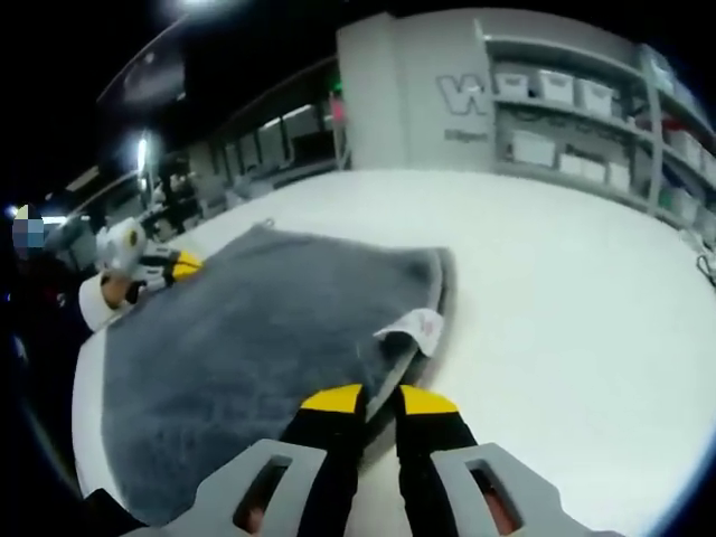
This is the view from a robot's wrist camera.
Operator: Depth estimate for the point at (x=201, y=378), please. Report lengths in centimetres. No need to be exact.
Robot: 12 centimetres.
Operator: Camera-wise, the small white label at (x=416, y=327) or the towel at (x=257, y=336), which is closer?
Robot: The small white label.
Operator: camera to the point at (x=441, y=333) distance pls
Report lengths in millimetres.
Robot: 168 millimetres.
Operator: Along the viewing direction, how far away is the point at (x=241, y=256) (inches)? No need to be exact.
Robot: 12 inches.
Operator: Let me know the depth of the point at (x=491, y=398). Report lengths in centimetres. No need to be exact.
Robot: 11 centimetres.
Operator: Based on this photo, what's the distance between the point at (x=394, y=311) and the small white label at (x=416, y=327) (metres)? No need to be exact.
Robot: 0.04 metres.
